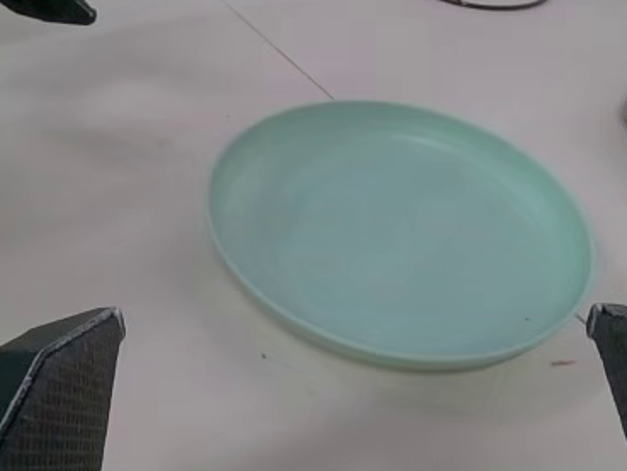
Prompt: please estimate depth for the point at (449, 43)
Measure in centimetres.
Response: Around 53 centimetres.

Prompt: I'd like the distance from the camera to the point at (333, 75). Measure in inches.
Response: It's 19 inches away.

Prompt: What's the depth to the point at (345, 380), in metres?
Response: Its depth is about 0.28 metres.

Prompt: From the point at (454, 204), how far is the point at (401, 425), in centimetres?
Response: My estimate is 15 centimetres.

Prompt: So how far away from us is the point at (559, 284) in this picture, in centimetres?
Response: Estimated at 33 centimetres.

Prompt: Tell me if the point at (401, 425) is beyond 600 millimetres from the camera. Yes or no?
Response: no

